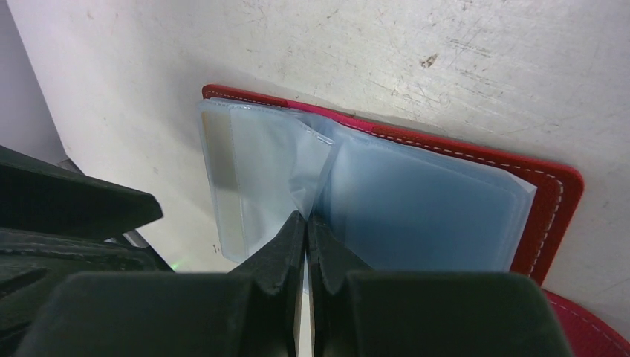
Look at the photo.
[request] Estimate the distance between the fingertips and the light blue card located at (423, 207).
[reply] approx. 6.0 centimetres
